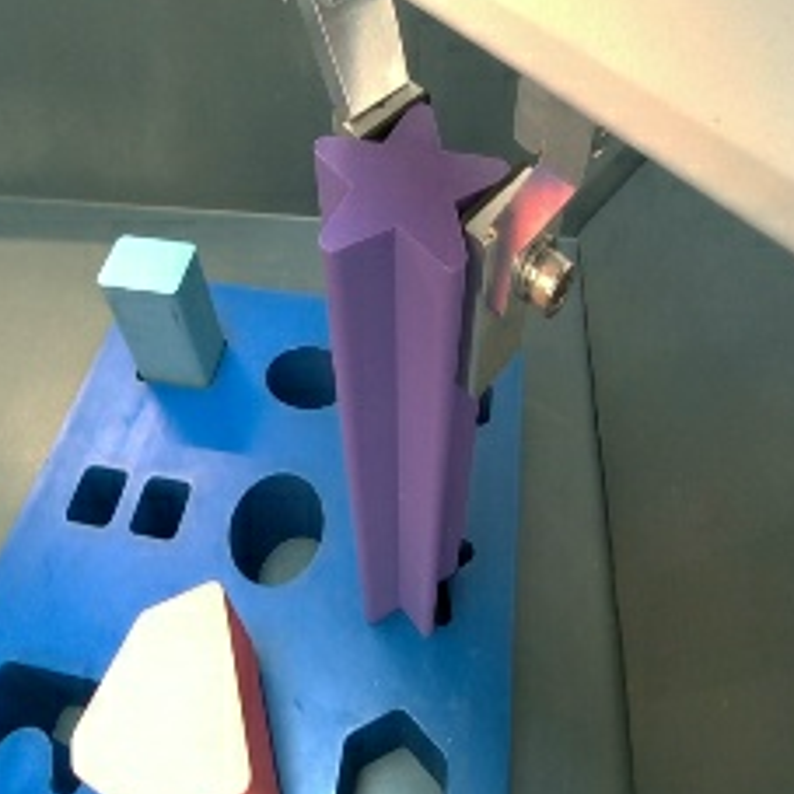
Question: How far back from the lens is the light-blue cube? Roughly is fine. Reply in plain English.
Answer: Its depth is about 25 cm.

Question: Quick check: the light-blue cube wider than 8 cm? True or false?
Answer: false

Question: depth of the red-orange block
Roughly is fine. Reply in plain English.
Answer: Depth: 16 cm.

